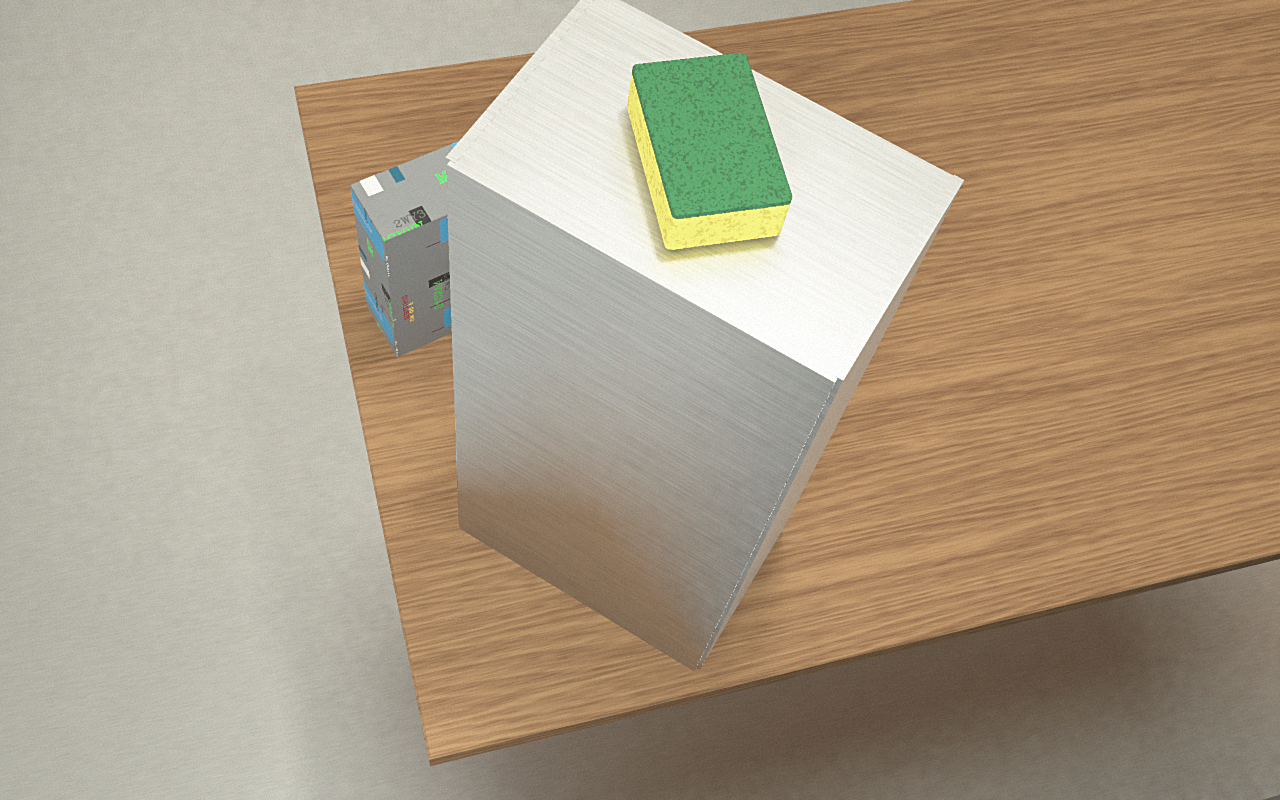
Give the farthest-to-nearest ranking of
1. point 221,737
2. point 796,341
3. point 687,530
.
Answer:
point 221,737, point 687,530, point 796,341

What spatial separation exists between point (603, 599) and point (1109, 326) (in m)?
0.641

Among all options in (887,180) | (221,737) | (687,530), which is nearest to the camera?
(887,180)

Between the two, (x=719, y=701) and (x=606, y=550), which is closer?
(x=606, y=550)

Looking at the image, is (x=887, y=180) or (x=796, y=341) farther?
(x=887, y=180)

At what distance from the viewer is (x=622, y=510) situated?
1068 millimetres

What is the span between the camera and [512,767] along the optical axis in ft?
6.567

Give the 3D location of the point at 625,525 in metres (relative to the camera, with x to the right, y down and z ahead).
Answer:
(-0.011, 0.098, 1.088)

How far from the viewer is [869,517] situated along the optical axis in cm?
135.9

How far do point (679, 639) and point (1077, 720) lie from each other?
1.131 meters

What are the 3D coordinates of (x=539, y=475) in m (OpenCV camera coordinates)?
(-0.080, 0.060, 1.103)

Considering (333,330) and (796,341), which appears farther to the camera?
(333,330)

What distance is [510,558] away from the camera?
1299mm

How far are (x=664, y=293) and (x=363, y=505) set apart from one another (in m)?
1.456

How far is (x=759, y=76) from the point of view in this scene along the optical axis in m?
0.863

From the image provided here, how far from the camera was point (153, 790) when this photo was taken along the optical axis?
1.937 meters

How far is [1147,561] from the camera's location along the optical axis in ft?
4.489

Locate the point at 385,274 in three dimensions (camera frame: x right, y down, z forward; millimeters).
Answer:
(-230, -113, 1257)

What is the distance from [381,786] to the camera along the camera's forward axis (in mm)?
1971

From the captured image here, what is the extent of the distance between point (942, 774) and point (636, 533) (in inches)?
45.76

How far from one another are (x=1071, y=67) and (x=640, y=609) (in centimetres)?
88.7

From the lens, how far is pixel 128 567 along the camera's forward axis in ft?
6.816

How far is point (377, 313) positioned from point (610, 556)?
38.5 centimetres
